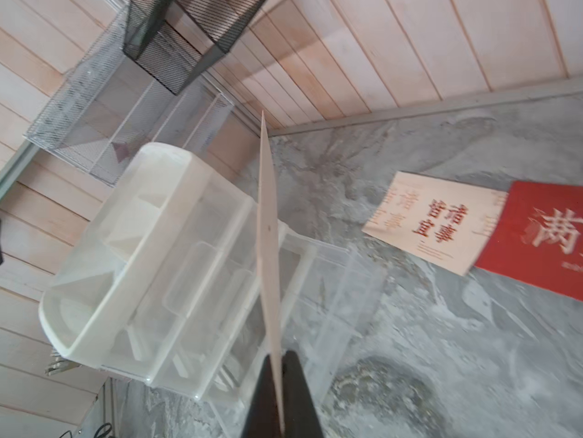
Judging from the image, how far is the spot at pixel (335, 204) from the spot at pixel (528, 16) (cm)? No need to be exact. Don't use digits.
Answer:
Thirty-one centimetres
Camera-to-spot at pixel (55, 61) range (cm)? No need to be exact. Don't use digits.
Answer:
Sixty-six centimetres
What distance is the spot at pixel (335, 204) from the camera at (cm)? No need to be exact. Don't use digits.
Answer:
Fifty centimetres
